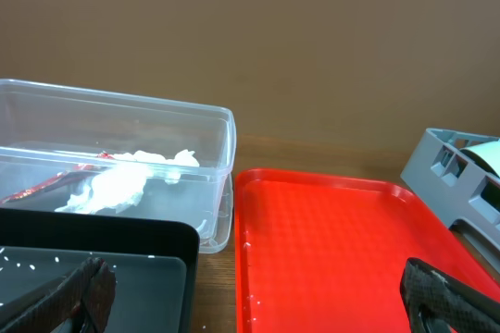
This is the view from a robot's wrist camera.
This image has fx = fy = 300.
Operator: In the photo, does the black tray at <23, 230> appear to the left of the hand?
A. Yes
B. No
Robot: A
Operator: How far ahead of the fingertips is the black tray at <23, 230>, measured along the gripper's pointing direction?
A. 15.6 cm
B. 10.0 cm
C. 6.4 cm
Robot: A
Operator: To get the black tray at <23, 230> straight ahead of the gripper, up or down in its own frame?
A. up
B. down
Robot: B
